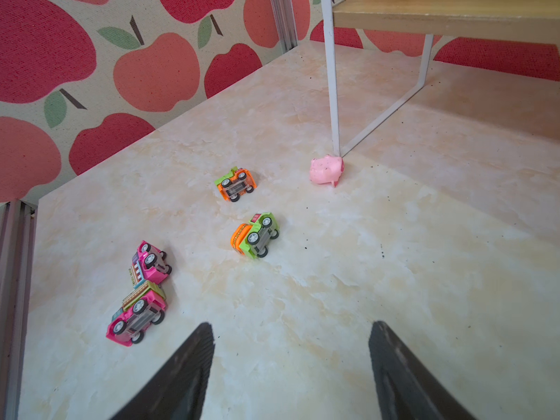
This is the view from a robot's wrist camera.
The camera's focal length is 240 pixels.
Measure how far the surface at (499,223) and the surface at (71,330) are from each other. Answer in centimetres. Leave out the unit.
45.9
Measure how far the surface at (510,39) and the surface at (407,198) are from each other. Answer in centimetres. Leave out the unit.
15.6
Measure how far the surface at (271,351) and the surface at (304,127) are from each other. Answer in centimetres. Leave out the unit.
31.0
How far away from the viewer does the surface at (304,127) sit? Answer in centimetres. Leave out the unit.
39.0
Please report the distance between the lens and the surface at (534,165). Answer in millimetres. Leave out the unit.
238
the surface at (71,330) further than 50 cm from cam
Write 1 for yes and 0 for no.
0
